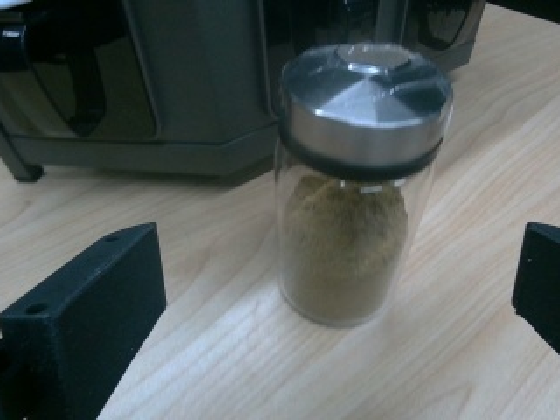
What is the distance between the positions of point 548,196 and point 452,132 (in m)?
0.08

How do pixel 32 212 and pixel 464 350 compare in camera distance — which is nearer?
pixel 464 350

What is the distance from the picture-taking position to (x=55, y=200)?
22.9cm

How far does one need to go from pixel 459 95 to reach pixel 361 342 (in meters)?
0.24

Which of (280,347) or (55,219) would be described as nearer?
(280,347)

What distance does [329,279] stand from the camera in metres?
0.15

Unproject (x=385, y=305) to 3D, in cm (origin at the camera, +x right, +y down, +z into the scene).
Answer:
(4.8, 4.3, 16.9)

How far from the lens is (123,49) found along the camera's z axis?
177 millimetres

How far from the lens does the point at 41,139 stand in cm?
22.8

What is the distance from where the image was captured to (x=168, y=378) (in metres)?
0.15

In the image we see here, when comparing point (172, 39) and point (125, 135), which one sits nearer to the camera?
point (172, 39)

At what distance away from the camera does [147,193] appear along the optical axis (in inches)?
9.06

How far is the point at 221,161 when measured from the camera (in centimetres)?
21.6

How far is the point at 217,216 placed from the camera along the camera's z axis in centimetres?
21.7

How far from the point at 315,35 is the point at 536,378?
7.57 inches

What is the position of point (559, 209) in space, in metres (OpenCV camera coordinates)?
(0.168, -0.001, 0.216)

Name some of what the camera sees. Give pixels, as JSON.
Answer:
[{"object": "glass spice jar", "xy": [356, 184]}]

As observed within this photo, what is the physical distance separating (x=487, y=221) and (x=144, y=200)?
0.652 feet
